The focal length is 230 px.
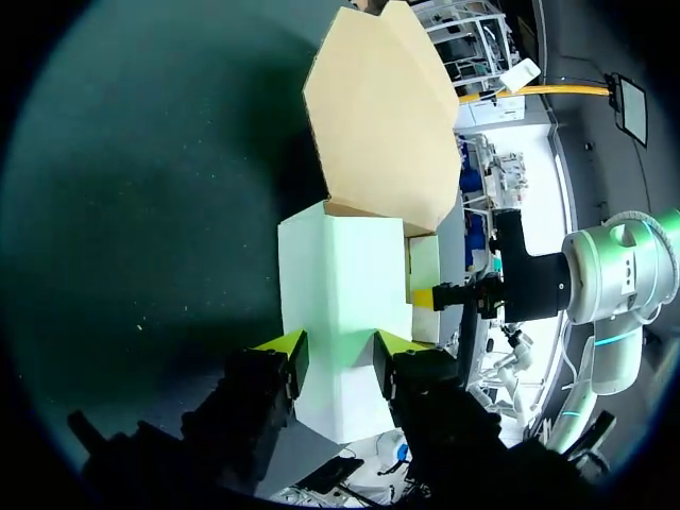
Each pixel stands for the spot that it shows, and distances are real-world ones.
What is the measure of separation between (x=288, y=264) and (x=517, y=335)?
1561 mm

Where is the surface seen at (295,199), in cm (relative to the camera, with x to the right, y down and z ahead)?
(-3.0, -3.2, 14.1)

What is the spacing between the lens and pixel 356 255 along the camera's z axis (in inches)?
4.21

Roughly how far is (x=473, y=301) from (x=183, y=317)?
0.803ft

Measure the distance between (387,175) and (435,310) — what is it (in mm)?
175

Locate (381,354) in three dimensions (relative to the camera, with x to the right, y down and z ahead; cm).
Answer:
(1.8, 4.8, 9.3)

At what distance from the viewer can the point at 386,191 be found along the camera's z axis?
140 mm

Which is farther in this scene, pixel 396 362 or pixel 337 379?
pixel 337 379

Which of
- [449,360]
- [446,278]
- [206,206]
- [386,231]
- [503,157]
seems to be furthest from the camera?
[503,157]

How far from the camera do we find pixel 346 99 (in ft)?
0.292

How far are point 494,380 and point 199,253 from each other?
2.151m

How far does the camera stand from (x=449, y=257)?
1.469 ft

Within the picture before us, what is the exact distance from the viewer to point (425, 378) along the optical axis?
0.222 feet

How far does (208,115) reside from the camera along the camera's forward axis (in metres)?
0.092

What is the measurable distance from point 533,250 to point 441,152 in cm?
482.7

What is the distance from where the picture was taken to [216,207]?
0.100 m

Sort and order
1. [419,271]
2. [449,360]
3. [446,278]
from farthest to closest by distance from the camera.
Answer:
1. [446,278]
2. [419,271]
3. [449,360]

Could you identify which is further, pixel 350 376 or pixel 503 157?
pixel 503 157

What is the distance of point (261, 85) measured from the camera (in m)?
0.116

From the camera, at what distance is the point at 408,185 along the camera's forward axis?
160mm

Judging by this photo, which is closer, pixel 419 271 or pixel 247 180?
pixel 247 180

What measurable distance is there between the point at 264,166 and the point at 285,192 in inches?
0.86

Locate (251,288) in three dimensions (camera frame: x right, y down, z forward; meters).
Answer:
(-0.050, 0.022, 0.114)
